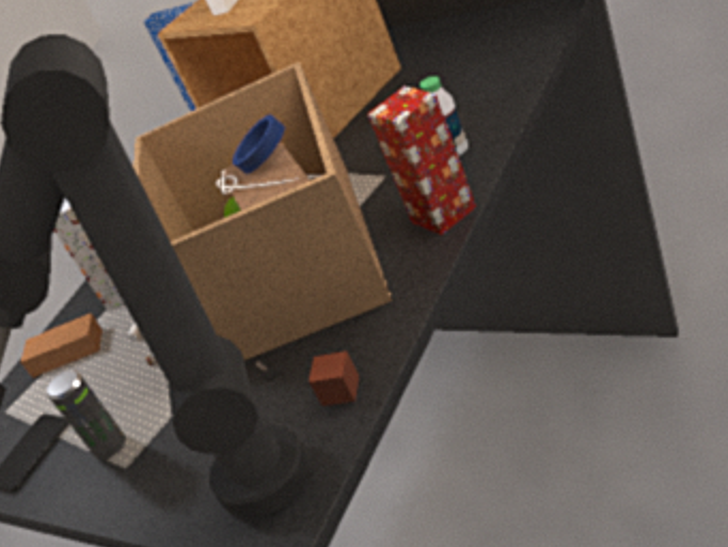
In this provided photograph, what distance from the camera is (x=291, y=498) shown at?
43.25 inches

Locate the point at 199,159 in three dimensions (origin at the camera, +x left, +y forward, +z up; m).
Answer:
(0.280, 1.589, 0.195)

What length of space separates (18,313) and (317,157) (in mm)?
732

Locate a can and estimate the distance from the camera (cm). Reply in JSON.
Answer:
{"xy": [86, 415], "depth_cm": 122.9}

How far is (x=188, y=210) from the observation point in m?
1.638

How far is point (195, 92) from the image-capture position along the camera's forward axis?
6.047 ft

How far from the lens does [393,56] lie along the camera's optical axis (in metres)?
1.887

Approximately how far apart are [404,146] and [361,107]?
52.5cm

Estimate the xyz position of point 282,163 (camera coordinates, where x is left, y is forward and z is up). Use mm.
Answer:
(125, 1447, 169)

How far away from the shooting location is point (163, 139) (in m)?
1.558

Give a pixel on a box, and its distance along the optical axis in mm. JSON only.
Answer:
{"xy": [62, 345], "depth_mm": 1485}

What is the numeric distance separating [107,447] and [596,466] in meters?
1.258

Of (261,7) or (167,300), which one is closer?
(167,300)

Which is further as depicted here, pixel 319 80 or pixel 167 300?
pixel 319 80

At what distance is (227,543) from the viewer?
42.68 inches

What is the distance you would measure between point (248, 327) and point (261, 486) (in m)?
0.290

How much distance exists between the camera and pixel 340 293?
1313 mm

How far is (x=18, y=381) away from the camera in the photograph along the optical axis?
1.523m

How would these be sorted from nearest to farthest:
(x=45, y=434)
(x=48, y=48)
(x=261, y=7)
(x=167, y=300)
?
(x=48, y=48) < (x=167, y=300) < (x=45, y=434) < (x=261, y=7)

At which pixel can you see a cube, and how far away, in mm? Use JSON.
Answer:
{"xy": [334, 379], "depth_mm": 1180}
